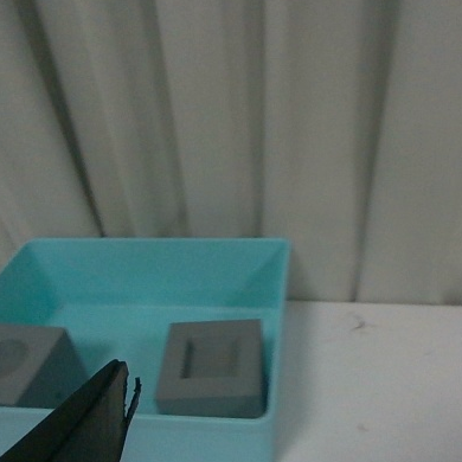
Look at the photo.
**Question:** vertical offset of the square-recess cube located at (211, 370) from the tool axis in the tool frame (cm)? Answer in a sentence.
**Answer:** Move 22.8 cm down.

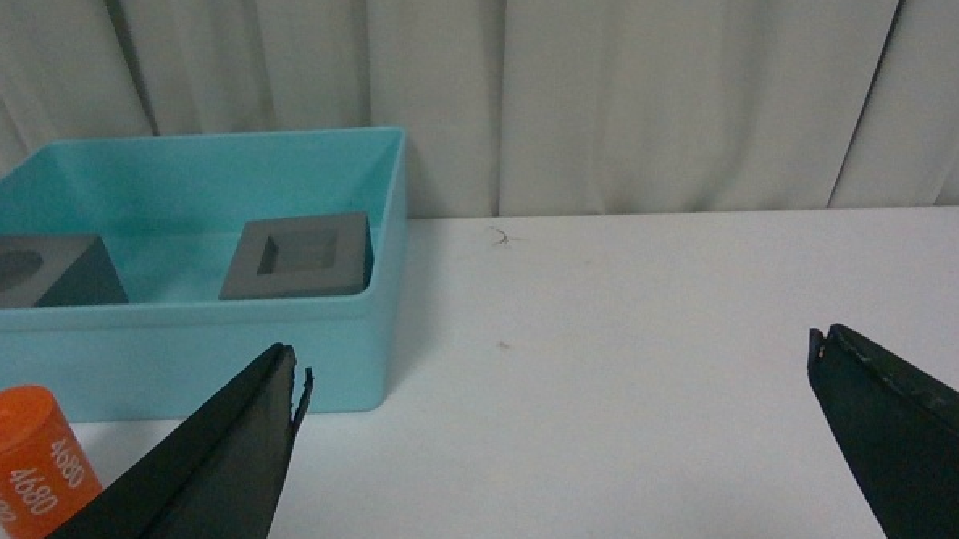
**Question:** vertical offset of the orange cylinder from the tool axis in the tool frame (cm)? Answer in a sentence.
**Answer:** Move 20.0 cm down.

